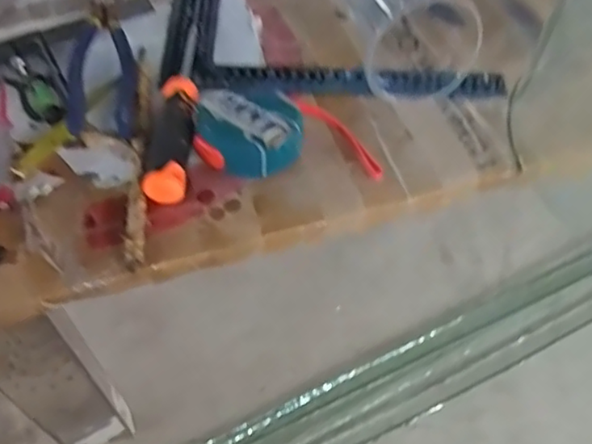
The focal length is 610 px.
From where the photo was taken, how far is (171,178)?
0.435 metres

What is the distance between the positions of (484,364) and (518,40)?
0.449 metres

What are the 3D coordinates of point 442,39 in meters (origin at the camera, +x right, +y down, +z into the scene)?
(0.130, -0.163, 0.559)

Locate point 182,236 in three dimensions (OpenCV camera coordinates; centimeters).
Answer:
(-8.1, 1.1, 43.4)

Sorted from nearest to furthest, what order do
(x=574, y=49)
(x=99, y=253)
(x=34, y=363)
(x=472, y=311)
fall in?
(x=99, y=253) → (x=574, y=49) → (x=34, y=363) → (x=472, y=311)

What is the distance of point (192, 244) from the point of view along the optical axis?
43.2 cm

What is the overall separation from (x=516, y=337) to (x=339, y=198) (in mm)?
509

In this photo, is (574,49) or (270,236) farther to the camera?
(574,49)

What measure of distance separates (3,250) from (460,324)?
0.625 m

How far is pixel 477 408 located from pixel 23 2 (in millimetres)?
701

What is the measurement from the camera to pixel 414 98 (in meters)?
0.524

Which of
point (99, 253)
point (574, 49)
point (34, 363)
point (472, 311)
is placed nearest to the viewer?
point (99, 253)

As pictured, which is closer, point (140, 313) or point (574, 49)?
point (574, 49)

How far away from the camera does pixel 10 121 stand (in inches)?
18.62

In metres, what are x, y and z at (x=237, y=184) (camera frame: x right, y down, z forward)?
(-0.044, -0.028, 0.461)

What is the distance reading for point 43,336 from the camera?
2.499 ft

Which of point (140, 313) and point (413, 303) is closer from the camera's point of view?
point (140, 313)

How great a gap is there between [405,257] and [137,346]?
1.330 ft

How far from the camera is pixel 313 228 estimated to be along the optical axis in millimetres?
448

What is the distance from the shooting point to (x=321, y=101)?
0.517 meters

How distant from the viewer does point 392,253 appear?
2.984 feet

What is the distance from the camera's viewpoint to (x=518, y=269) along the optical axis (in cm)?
92.6

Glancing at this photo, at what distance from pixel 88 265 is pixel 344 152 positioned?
20.7cm
